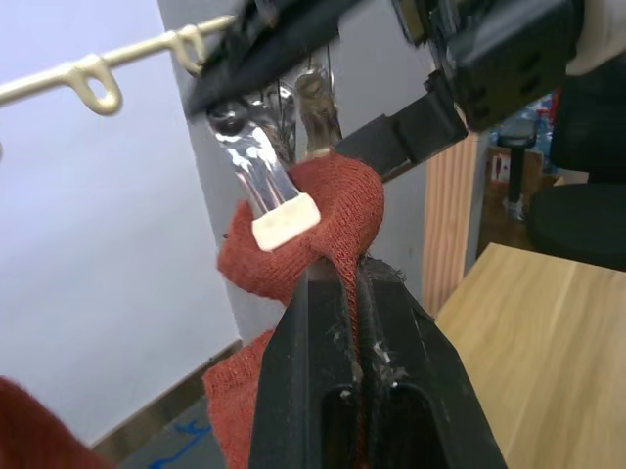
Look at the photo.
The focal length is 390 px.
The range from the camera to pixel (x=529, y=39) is 9 centimeters.
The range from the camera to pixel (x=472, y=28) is 9 centimeters.
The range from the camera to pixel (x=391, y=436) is 6 centimeters.
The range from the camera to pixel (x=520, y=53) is 10 centimeters.
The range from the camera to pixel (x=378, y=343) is 6 centimeters.
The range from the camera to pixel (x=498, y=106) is 11 centimeters.
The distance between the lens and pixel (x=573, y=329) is 34 centimeters.
